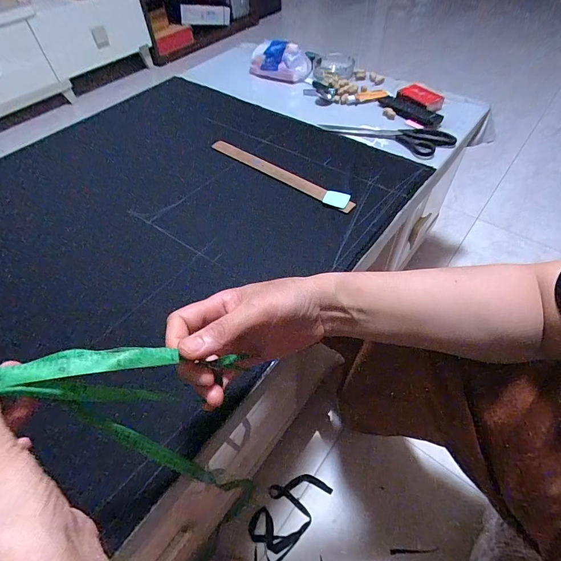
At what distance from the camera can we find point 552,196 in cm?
127.6

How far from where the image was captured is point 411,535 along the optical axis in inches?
24.81

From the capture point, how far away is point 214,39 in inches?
86.12

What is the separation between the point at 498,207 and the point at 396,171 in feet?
2.80

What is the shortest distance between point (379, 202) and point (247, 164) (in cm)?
25.3

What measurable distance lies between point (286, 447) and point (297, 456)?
3.0 centimetres

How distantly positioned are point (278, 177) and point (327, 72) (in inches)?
14.93

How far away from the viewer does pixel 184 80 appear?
0.86 meters

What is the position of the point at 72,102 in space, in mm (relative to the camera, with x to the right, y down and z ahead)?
(-1009, -860, 1610)

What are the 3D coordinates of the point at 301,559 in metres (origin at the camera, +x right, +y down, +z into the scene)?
(0.040, 0.516, 0.616)

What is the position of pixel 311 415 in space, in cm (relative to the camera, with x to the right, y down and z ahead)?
(6.8, 29.7, 73.0)

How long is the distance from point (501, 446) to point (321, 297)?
272mm

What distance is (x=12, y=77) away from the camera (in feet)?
4.71

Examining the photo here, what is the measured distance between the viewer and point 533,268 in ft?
1.03

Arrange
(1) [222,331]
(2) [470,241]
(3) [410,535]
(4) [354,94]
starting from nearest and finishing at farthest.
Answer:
(1) [222,331], (3) [410,535], (4) [354,94], (2) [470,241]

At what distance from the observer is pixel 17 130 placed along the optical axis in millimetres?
1443

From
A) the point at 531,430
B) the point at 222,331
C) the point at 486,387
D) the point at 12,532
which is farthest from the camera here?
the point at 486,387

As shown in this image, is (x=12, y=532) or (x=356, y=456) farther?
(x=356, y=456)

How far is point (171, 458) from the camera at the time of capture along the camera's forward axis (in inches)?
12.84

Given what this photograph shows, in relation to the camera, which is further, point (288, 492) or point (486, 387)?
point (288, 492)

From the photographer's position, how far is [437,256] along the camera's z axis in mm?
1060

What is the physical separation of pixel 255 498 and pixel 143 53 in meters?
2.01

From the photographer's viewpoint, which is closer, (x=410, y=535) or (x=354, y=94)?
(x=410, y=535)
